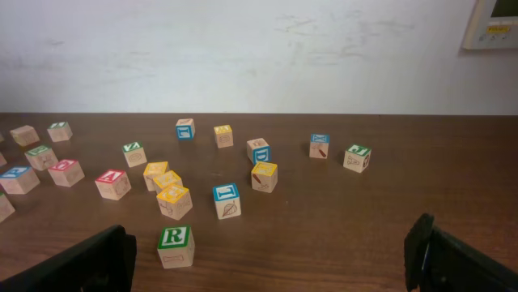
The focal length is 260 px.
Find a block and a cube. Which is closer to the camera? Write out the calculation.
Block: at (175, 248), depth ≈ 26.6 cm
Cube: at (112, 182), depth ≈ 36.7 cm
Depths: 26.6 < 36.7
Closer to the camera: block
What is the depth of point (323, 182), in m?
0.398
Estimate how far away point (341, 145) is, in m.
0.493
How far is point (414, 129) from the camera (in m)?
0.540
